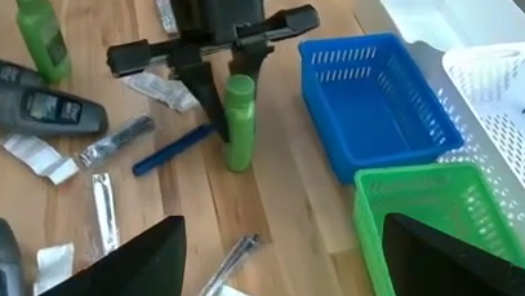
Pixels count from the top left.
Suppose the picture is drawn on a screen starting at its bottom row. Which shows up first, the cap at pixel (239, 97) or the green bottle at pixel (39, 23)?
the cap

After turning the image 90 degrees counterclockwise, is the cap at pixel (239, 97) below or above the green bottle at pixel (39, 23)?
above

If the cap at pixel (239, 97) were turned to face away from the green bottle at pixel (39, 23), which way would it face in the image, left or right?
right

